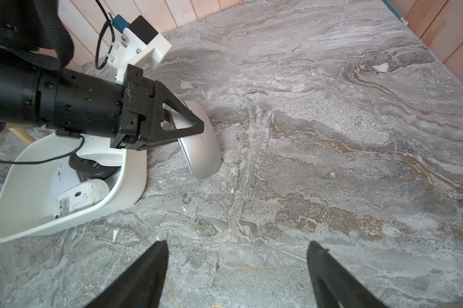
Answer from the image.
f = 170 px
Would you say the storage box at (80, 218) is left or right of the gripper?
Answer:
left
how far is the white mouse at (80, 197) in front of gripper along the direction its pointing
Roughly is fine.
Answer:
0.16 m
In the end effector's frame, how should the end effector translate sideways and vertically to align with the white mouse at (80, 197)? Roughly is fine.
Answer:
0.26 m to the left and 0.10 m down
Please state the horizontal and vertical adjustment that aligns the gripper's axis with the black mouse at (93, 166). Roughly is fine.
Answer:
0.27 m to the left and 0.08 m down
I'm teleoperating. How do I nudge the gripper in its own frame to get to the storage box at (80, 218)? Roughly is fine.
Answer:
0.24 m to the left, 0.12 m down and 0.13 m forward
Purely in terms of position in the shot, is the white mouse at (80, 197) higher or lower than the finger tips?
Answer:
higher
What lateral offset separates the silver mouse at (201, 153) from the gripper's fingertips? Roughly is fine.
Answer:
0.05 m to the left
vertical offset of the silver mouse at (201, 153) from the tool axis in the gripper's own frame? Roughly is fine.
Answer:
0.03 m down
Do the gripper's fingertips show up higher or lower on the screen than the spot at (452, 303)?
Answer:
higher
